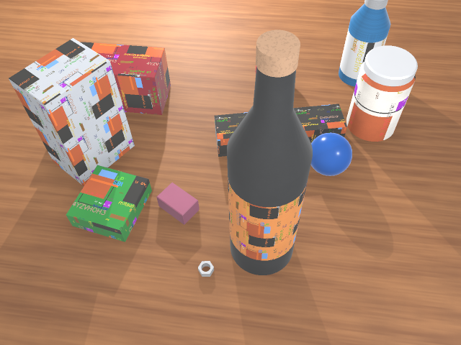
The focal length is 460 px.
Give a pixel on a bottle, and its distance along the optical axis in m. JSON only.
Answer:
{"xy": [269, 162], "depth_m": 0.374}

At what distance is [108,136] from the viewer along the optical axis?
1.960ft

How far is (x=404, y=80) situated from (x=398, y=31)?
286mm

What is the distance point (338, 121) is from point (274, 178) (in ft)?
0.902

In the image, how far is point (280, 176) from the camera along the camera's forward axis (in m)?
0.381

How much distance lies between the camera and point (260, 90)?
0.337 meters

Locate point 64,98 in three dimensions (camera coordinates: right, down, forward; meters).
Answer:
(-0.182, -0.082, 0.504)

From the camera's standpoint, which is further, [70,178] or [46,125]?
[70,178]

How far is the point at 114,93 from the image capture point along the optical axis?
56.3 centimetres

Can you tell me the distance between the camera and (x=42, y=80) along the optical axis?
51.0 centimetres

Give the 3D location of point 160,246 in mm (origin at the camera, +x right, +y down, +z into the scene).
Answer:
(-85, 90, 559)

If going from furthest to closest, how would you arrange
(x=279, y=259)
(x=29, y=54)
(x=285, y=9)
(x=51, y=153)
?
(x=285, y=9) → (x=29, y=54) → (x=51, y=153) → (x=279, y=259)

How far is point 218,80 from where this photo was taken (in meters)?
0.730

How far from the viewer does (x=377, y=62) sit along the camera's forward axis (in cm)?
56.9

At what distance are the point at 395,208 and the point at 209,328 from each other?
10.91 inches

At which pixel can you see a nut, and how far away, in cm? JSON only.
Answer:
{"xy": [204, 264], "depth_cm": 53.9}

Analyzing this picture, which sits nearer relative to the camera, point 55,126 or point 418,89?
point 55,126

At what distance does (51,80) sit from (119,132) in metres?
0.124

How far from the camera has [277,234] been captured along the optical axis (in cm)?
45.8
